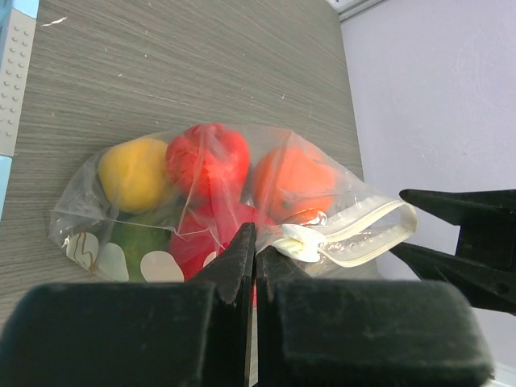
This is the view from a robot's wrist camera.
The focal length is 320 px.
[INFO] the red fruit seen at (208, 159) width (real): 6 centimetres
[INFO] estimated width of the yellow fruit seen at (135, 181): 5 centimetres
[INFO] distance from the yellow fruit seen at (135, 181) to the red fruit seen at (208, 159): 6 centimetres
[INFO] the red fruit seen at (208, 159) distance from viewpoint: 23 centimetres
[INFO] depth to the yellow fruit seen at (135, 181): 24 centimetres
